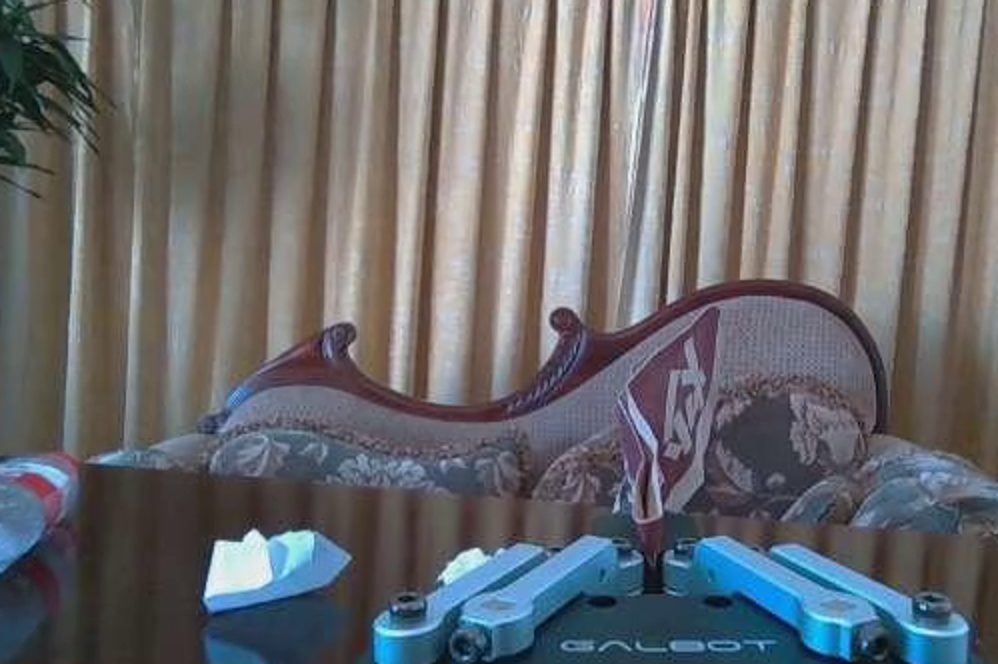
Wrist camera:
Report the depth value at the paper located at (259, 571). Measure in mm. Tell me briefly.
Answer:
From the viewpoint of this photo, the paper located at (259, 571) is 469 millimeters away.
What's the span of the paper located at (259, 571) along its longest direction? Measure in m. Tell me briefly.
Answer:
The physical length of the paper located at (259, 571) comes to roughly 0.082 meters.
